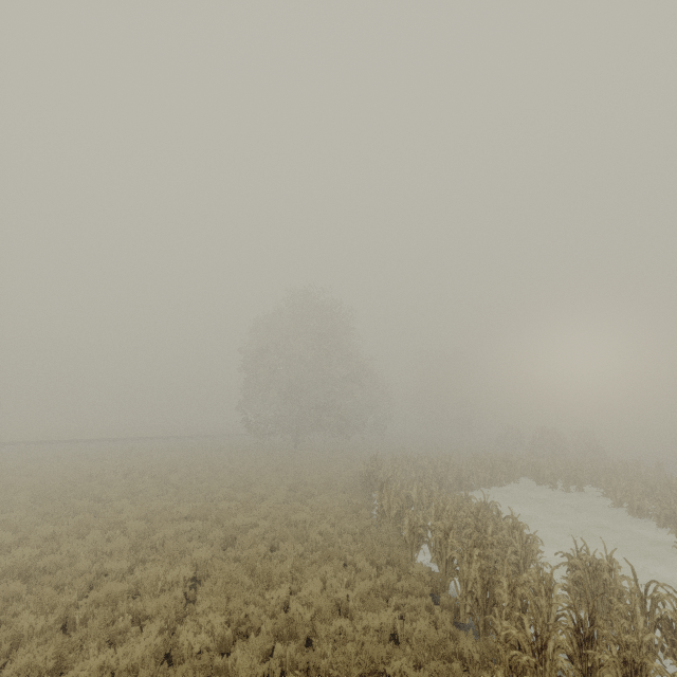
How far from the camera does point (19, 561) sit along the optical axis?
8453 mm

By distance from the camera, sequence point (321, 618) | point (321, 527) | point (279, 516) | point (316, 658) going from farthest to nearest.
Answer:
point (279, 516) > point (321, 527) > point (321, 618) > point (316, 658)

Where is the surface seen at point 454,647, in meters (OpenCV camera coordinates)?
(2.28, 6.09, 6.66)

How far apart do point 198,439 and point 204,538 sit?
33.5m

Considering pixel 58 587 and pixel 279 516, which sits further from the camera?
pixel 279 516

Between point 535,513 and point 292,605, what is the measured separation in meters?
17.9

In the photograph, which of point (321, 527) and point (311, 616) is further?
point (321, 527)

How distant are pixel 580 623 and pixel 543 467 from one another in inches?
953

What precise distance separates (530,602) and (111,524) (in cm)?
1337

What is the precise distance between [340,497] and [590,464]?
74.1 ft

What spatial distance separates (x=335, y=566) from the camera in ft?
31.4

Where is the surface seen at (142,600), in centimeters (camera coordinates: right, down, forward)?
(-463, 618, 798)

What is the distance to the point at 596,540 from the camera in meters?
15.5

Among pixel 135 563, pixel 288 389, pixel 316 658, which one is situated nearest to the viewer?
pixel 316 658

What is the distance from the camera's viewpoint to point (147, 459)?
86.1ft

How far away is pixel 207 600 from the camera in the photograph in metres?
7.45

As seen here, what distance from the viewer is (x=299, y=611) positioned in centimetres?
711

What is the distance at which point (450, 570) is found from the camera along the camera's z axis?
30.5 ft

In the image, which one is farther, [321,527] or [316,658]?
[321,527]

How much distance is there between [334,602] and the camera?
7906mm

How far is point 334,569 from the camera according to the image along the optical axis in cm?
957
